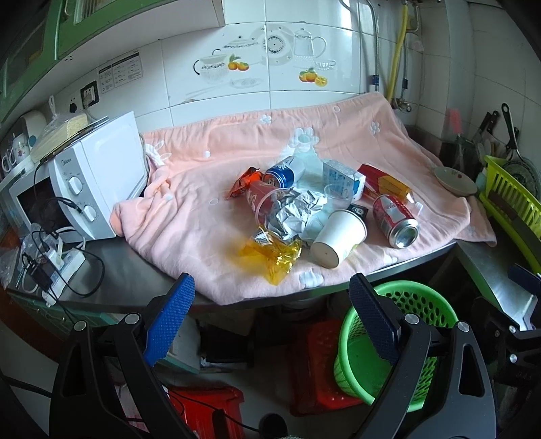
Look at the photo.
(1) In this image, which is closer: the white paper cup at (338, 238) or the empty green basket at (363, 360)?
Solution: white paper cup
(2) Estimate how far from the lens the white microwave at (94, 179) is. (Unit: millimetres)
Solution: 315
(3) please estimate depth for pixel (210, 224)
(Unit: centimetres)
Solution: 42.0
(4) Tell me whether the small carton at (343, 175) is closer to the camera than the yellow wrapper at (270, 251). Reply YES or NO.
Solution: NO
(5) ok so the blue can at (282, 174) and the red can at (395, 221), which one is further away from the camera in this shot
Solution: blue can
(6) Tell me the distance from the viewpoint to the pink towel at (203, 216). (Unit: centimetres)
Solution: 44.4
